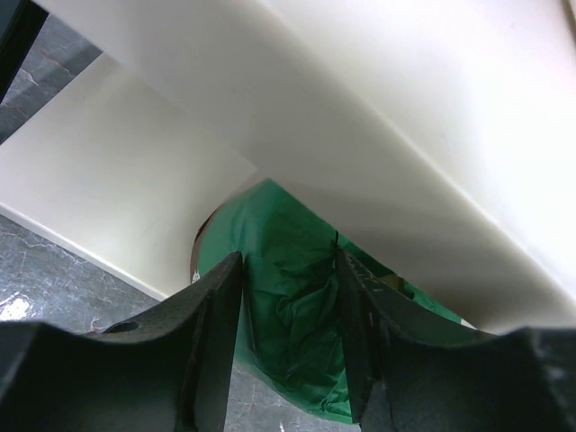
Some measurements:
The green roll at pixel [290, 319] is less than 20 centimetres from camera, true?
1: No 2: Yes
2: Yes
What's the camera depth reading for pixel [197, 210]?
1: 40 centimetres 2: 14 centimetres 3: 68 centimetres 4: 24 centimetres
4: 24 centimetres
Estimate, in the real 3D scene, the distance from the green roll at pixel [290, 319] to pixel [197, 210].
1: 9 centimetres 2: 13 centimetres 3: 20 centimetres
2: 13 centimetres
What's the range from the camera to pixel [377, 403]?
1: 5 centimetres 2: 2 centimetres 3: 8 centimetres 4: 4 centimetres
3: 8 centimetres
Which is farther out, pixel [63, 203] or pixel [337, 258]?
1: pixel [337, 258] 2: pixel [63, 203]
2: pixel [63, 203]
does pixel [384, 340] exceed 14 centimetres in distance from the camera
1: No 2: Yes
1: No
